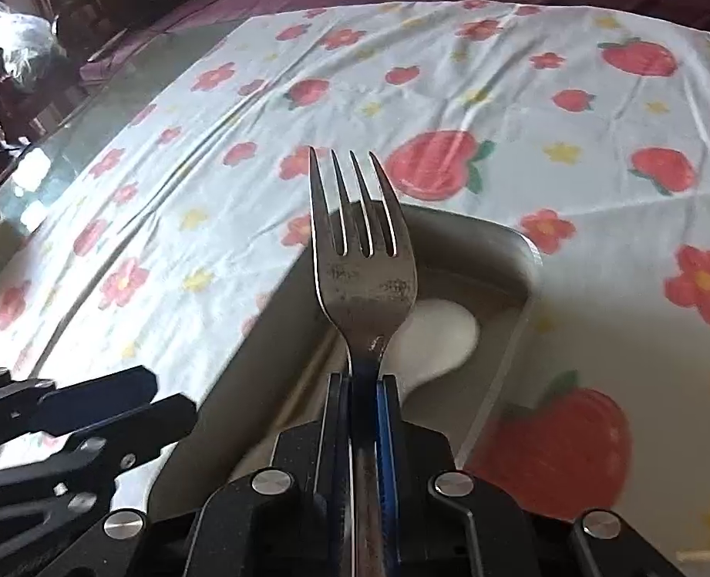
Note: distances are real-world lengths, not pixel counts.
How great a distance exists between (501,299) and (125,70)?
826 millimetres

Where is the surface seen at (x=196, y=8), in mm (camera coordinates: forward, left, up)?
(1254, 507, 881)

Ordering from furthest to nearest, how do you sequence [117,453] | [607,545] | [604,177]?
[604,177], [117,453], [607,545]

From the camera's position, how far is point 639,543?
0.060 m

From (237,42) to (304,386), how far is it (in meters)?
0.583

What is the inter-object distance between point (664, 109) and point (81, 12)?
5.801 feet

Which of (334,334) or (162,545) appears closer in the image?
(162,545)

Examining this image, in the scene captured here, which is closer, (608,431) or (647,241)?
(608,431)

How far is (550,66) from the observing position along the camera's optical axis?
1.245 feet

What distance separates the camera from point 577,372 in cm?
22.4

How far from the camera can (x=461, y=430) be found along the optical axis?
22.5 cm

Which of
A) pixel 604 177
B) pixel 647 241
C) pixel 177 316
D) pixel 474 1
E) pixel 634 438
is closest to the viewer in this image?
pixel 634 438

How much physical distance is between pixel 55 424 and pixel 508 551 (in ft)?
0.547

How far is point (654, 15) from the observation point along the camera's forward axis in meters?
0.580

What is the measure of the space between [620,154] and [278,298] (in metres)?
0.259

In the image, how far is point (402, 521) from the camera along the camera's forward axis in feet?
0.247

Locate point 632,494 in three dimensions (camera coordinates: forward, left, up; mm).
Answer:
(180, -129, -97)

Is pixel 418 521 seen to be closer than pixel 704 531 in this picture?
Yes

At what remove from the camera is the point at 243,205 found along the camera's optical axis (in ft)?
1.249

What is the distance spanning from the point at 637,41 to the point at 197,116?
1.629ft

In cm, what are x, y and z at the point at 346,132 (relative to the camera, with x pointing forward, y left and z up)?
(39.9, 0.8, 13.6)

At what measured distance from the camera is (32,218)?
52.1 cm

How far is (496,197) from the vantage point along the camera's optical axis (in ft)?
1.006
